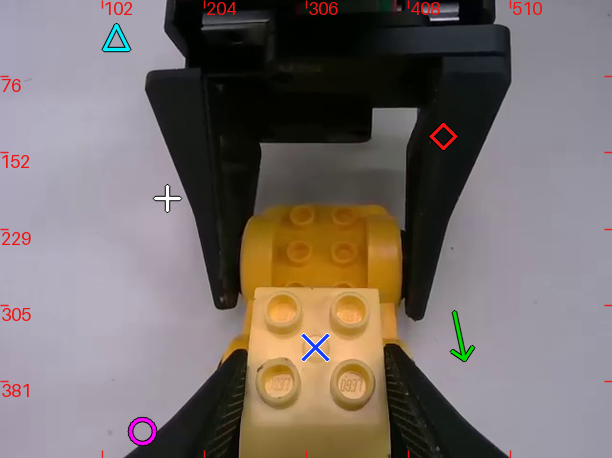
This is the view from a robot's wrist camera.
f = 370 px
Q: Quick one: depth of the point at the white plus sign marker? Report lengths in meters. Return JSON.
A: {"result_m": 0.188}
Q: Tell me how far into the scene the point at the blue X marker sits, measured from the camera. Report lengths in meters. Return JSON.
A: {"result_m": 0.085}
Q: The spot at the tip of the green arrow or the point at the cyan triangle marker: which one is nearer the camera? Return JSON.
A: {"result": "spot at the tip of the green arrow"}
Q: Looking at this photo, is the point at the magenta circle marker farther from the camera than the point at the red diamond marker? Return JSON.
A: {"result": true}
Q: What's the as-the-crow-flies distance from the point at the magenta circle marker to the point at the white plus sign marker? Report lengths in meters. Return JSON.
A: {"result_m": 0.106}
